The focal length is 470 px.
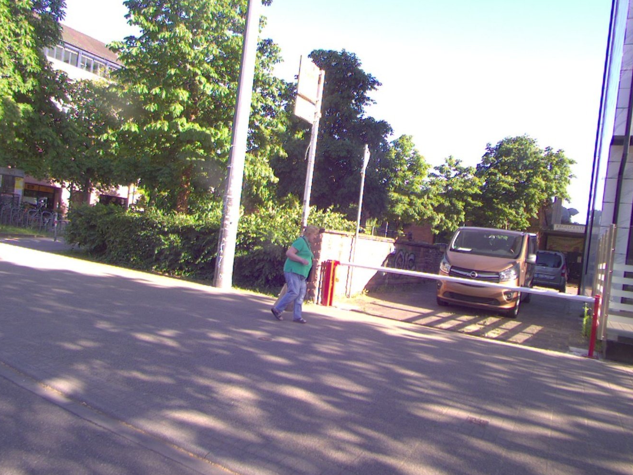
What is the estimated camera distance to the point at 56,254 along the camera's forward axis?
571 inches

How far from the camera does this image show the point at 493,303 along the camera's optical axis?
33.1 ft

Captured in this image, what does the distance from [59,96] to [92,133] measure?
1362 centimetres

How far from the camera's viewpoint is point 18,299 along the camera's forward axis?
745cm

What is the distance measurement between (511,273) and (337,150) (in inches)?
510

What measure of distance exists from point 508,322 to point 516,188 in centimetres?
2624

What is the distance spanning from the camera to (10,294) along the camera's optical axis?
7716mm

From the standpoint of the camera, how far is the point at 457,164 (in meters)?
35.3

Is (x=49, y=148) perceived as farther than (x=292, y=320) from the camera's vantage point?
Yes

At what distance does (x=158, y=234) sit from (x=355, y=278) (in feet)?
18.3

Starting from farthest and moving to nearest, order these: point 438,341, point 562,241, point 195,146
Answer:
point 562,241
point 195,146
point 438,341

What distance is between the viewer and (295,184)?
74.8ft

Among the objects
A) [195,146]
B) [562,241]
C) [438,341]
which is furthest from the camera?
[562,241]

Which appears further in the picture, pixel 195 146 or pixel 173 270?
pixel 195 146

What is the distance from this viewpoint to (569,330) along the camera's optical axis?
32.0ft

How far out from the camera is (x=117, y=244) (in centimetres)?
1345

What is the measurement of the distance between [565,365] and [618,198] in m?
6.15

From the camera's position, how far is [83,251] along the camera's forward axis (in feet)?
50.8

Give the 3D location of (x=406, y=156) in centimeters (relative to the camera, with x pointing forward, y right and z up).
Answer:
(3368, 646, 554)

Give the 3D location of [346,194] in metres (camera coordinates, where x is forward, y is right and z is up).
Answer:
(21.63, 1.39, 1.90)

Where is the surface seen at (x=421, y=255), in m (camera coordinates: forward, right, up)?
(15.07, 3.40, -0.55)

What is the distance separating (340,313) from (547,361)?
386cm

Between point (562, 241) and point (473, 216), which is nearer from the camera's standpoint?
point (473, 216)
